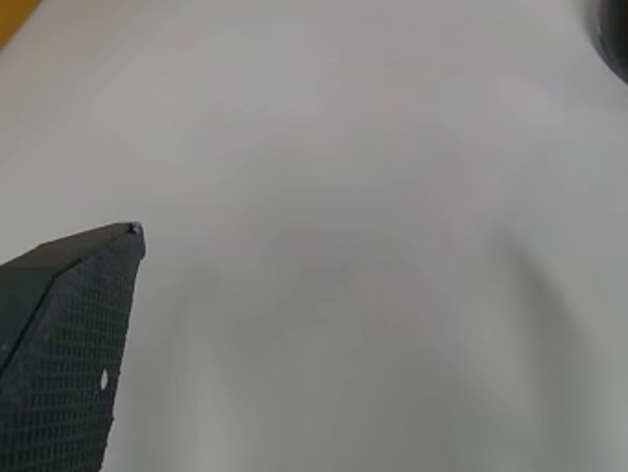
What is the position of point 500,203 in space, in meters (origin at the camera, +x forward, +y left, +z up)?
(0.175, -0.045, 0.008)

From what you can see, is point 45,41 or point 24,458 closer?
point 24,458

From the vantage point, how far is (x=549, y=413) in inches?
6.12

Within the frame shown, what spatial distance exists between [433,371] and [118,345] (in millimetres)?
84

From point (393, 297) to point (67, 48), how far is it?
0.354 feet

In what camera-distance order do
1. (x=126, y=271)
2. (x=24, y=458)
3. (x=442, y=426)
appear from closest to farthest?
(x=24, y=458)
(x=126, y=271)
(x=442, y=426)

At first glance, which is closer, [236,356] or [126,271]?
[126,271]

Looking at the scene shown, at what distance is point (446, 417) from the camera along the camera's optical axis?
0.510 ft

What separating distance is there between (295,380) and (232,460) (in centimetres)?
2.0

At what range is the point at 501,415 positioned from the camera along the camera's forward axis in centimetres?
15.6

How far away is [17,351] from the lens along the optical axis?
2.65 inches

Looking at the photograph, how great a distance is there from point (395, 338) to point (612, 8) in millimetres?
110

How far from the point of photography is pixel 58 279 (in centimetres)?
7.7

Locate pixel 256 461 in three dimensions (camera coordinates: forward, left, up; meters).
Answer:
(0.151, 0.012, -0.046)

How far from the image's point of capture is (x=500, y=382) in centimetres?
15.8

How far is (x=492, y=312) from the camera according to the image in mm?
164

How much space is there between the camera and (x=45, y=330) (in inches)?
2.83

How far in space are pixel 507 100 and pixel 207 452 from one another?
0.373 feet

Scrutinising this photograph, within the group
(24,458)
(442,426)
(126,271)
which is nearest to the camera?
(24,458)

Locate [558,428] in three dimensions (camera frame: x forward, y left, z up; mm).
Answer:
(154, -51, -40)

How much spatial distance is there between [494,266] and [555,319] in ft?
0.058

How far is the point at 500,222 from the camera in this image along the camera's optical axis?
0.174 meters
